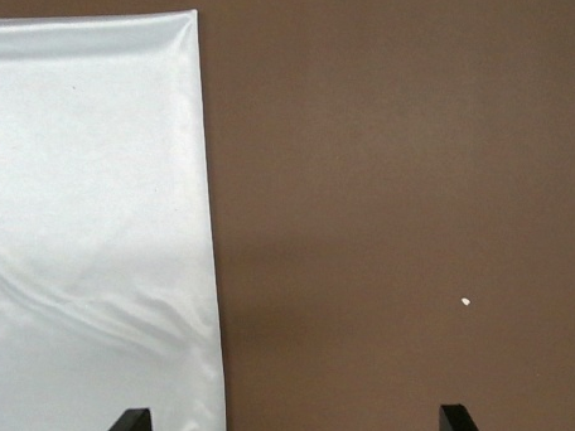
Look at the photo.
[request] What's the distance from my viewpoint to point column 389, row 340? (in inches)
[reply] 23.1 in
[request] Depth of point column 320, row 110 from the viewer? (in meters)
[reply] 0.577 m
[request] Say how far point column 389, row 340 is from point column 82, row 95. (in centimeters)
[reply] 46.8 cm
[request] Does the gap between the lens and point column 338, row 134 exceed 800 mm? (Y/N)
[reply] N
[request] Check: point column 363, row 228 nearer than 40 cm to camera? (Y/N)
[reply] N
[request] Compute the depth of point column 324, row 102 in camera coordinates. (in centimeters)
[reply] 57.6 cm
